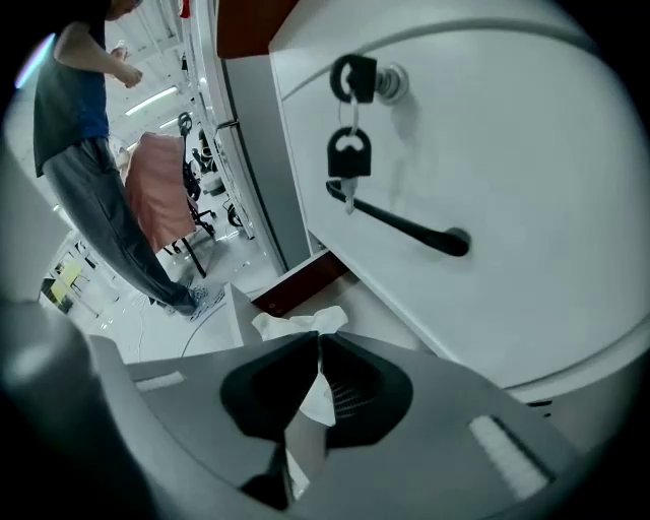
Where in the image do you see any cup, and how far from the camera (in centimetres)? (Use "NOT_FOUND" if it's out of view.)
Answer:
NOT_FOUND
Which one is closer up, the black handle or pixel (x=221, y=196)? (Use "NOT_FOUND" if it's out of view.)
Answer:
The black handle.
